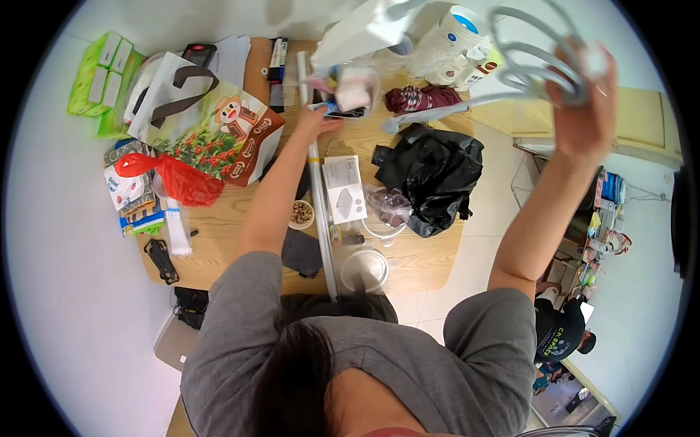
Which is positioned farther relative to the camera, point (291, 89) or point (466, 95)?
point (466, 95)

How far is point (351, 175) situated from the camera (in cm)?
54.5

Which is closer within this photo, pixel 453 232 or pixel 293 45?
pixel 293 45

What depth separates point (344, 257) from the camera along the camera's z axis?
0.650 meters

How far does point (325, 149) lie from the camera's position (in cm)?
57.0

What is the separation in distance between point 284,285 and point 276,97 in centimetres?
54.3

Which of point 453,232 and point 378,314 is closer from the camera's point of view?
point 378,314

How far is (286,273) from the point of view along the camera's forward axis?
0.644m

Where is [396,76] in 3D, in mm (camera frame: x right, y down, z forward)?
(149, -441, 543)

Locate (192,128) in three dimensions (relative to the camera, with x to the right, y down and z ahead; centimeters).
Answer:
(-30.0, -19.0, 32.9)

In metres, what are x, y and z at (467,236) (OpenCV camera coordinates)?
(1.056, 0.100, 1.741)

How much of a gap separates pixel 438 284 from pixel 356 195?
49.2cm

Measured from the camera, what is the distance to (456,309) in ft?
1.098

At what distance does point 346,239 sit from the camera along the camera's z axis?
2.077ft

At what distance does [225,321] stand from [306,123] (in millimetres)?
369

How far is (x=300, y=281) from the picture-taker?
2.147ft

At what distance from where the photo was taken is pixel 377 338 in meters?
0.264

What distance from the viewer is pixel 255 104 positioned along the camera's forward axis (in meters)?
0.370

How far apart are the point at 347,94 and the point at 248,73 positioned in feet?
0.950

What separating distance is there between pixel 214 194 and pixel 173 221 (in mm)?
191

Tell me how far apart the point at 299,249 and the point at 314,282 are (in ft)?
0.369
